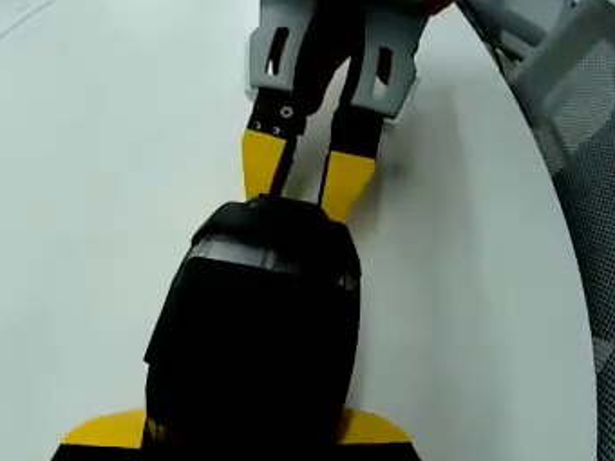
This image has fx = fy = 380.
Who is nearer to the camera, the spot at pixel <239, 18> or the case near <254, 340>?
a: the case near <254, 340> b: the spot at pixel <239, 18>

a

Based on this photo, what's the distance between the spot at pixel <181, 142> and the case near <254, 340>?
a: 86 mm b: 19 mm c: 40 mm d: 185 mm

d

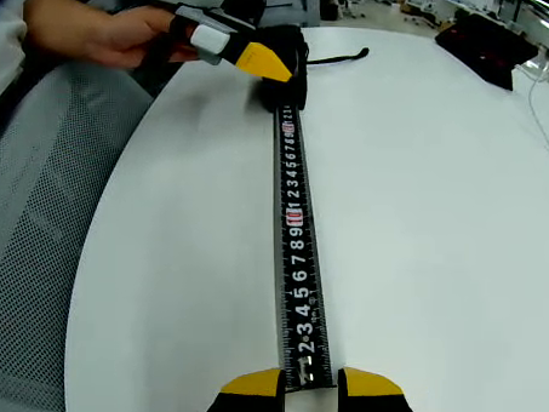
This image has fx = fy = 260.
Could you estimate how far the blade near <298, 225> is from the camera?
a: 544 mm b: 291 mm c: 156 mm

c

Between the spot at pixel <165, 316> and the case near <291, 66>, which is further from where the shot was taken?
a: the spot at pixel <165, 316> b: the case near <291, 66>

b

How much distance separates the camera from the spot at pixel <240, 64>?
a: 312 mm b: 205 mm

b

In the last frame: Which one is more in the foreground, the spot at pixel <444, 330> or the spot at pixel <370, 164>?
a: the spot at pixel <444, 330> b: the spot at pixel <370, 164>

a

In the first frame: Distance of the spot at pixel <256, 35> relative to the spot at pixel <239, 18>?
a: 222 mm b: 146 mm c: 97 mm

a

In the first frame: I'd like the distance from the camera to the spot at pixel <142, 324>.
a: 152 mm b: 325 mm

a

